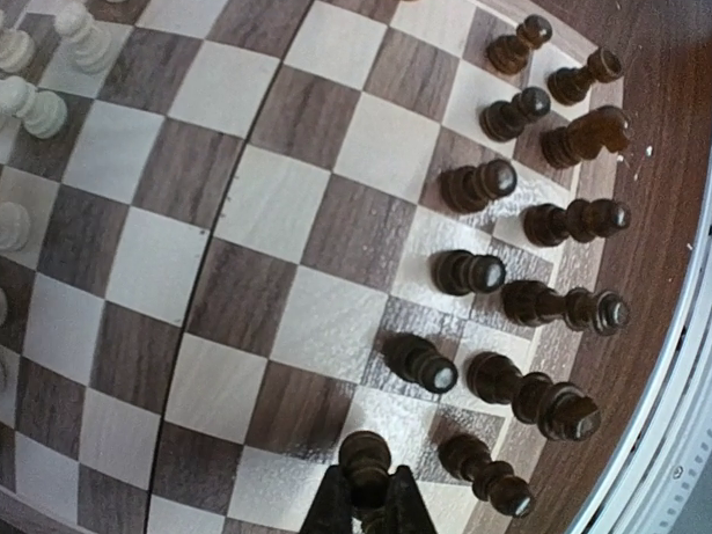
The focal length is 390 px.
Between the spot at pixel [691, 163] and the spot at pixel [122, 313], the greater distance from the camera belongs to the spot at pixel [691, 163].
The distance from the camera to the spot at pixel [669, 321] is 182 millimetres.
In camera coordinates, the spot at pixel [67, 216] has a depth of 104 millimetres.
